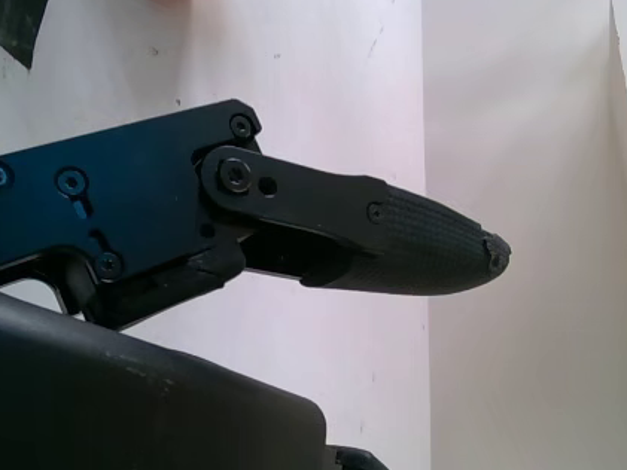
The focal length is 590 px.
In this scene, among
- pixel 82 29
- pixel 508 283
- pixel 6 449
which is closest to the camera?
pixel 6 449

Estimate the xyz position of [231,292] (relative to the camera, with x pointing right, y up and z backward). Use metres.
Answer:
(-0.042, -0.030, -0.298)

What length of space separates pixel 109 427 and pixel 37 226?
0.031 m

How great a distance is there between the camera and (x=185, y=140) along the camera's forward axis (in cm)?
9.2

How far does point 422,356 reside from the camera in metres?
0.602

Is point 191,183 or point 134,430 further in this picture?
point 191,183

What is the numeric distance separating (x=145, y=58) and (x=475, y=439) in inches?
29.23

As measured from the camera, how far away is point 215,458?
0.238ft

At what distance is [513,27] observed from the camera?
3.363ft

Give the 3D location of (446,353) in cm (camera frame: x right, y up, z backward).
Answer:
(19.8, -17.9, -88.8)

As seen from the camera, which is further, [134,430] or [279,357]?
[279,357]

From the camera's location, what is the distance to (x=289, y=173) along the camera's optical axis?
0.096 metres

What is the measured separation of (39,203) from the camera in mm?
78

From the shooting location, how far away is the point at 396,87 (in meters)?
0.649

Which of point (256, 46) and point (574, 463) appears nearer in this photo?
point (256, 46)

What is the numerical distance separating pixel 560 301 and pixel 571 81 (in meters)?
0.361

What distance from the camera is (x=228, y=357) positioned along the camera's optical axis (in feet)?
0.945

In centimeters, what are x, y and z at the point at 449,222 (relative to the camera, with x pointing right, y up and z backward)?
(2.5, 0.2, -11.2)

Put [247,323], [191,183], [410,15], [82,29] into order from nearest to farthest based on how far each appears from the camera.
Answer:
[191,183] < [82,29] < [247,323] < [410,15]

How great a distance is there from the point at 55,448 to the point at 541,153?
0.975 metres

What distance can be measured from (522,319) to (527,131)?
1.007 ft

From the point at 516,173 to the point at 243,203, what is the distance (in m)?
0.923

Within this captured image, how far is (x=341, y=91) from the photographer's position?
486 millimetres
